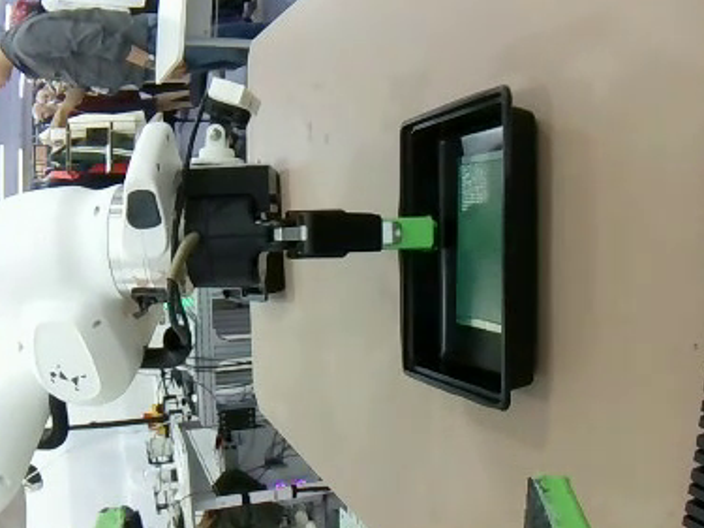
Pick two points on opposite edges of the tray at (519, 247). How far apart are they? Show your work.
Real span ≈ 19.6 cm
Opposite edges: (468, 96), (468, 399)
Apparent span = 399 - 96 = 303 px
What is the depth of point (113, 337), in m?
0.480
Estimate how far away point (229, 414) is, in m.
2.727
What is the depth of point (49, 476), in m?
2.586
